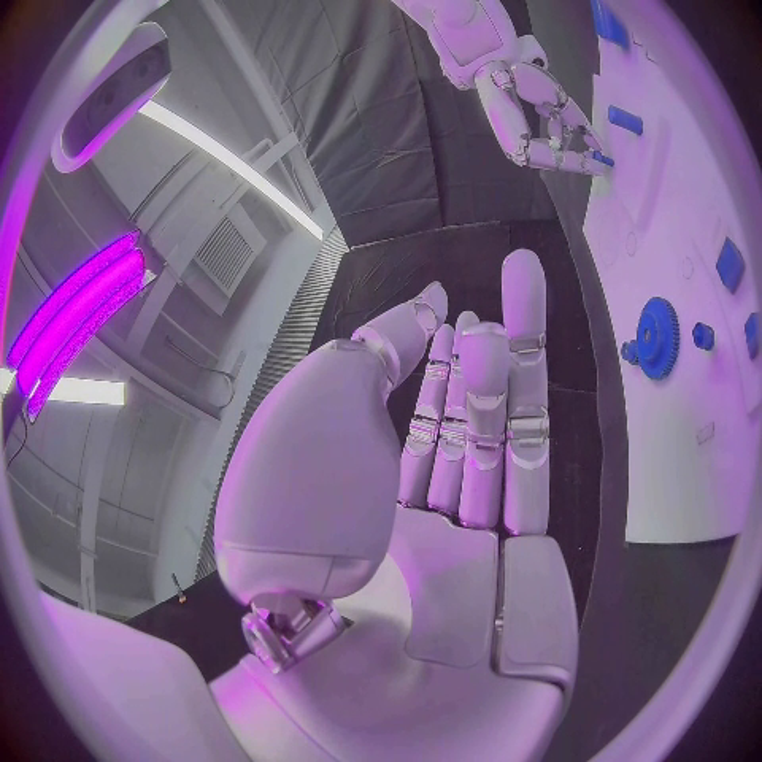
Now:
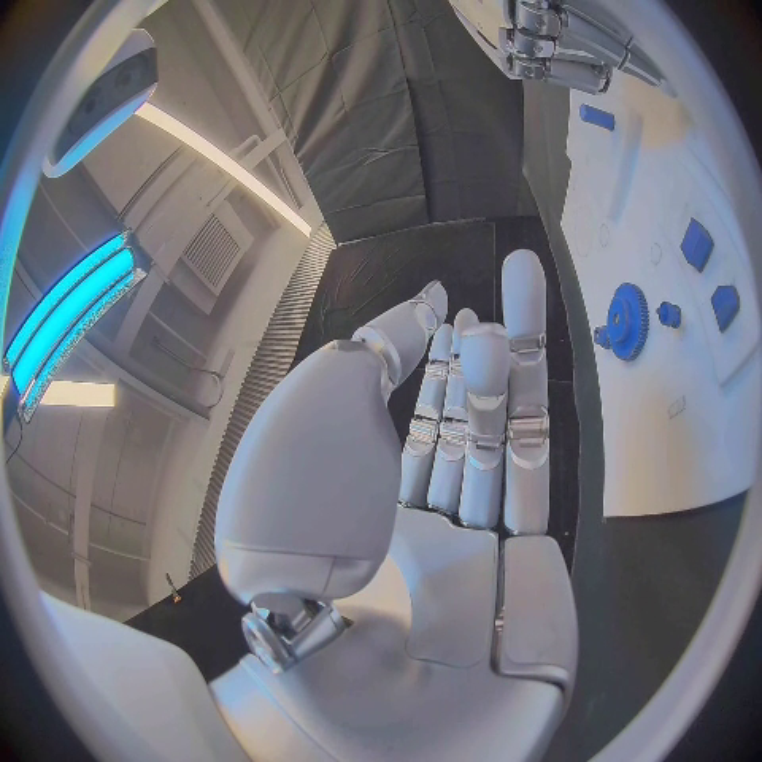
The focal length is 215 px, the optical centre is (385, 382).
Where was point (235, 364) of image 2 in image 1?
[247, 366]
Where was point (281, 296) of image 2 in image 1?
[293, 299]
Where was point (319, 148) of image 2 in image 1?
[332, 151]
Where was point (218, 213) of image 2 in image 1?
[230, 216]
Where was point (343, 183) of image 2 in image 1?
[356, 186]
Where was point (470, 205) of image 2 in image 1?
[484, 209]
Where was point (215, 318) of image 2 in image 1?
[227, 319]
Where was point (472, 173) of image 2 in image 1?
[486, 176]
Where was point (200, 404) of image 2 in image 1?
[211, 404]
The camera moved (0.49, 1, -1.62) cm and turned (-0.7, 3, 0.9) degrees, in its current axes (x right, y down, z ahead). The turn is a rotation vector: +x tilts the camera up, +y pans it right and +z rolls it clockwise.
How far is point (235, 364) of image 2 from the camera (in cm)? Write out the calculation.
Match in image 1: (247, 366)
Lens distortion: too large to triangulate
Estimated depth ≈ 140.2 cm
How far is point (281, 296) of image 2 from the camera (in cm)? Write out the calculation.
Match in image 1: (293, 299)
Lens distortion: too large to triangulate
Estimated depth ≈ 157.4 cm
